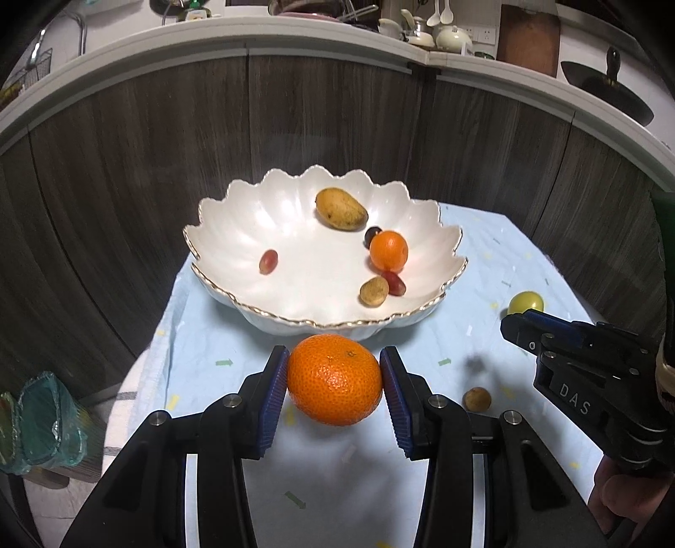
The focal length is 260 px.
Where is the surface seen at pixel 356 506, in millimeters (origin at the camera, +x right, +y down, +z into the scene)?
(15, 143, 123)

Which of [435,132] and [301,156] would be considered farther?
[435,132]

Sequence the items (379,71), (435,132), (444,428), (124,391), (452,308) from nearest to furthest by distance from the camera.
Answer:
(444,428), (124,391), (452,308), (379,71), (435,132)

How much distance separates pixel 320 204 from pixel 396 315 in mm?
212

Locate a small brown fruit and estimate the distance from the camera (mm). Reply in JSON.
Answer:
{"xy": [373, 291], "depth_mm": 234}

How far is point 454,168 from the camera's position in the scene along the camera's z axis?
535 mm

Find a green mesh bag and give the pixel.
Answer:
(38, 426)

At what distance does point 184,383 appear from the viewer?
174mm

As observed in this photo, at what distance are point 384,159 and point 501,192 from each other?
29.8cm

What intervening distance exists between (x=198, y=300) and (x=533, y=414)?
1.134 ft

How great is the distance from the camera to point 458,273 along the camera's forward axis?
201 mm

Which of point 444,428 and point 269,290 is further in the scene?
point 269,290

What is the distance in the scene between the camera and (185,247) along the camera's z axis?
440 mm

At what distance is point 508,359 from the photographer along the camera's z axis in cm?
21.1

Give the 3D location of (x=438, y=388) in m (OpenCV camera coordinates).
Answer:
(0.088, 0.085, 0.193)

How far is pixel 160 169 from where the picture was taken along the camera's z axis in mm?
324

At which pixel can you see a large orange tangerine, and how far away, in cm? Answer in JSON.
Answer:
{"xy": [336, 378], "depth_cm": 9.7}

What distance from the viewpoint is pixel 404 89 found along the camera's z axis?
47.6cm

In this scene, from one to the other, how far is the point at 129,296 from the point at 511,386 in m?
0.63

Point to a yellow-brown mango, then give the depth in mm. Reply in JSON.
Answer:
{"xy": [341, 208], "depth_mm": 322}

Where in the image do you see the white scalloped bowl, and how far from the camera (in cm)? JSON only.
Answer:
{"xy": [220, 291], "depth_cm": 16.9}

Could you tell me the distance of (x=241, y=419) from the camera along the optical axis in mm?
69

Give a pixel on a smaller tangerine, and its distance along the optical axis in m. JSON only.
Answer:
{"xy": [388, 251], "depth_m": 0.261}
